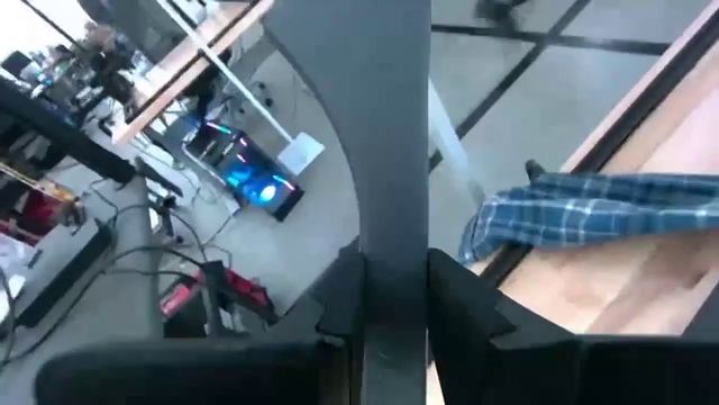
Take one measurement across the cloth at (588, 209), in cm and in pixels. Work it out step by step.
Actual size ≈ 8.2 cm
Edges: (583, 174), (593, 242)
Apparent size = √((593 − 583)² + (242 − 174)²) = 69 px
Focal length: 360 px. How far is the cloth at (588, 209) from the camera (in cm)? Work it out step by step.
Depth = focal length × actual size / apparent size = 360 × 8.2 / 69 = 42.8 cm
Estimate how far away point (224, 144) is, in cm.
190.9
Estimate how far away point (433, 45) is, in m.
2.45
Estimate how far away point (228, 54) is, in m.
2.14
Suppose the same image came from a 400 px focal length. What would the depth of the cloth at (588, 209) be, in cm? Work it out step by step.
Depth = focal length × actual size / apparent size = 400 × 8.2 / 69 = 47.5 cm
